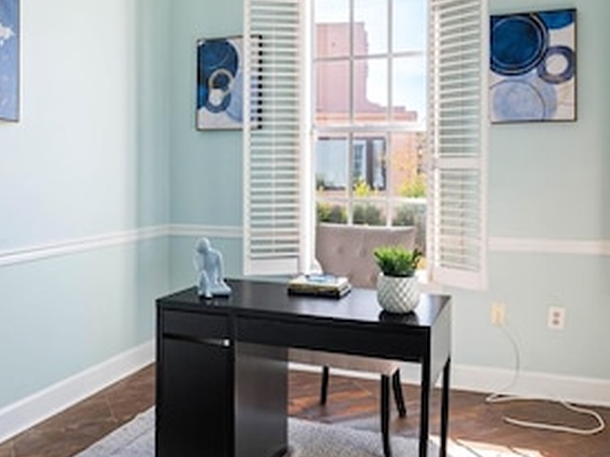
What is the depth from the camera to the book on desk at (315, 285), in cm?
241.6
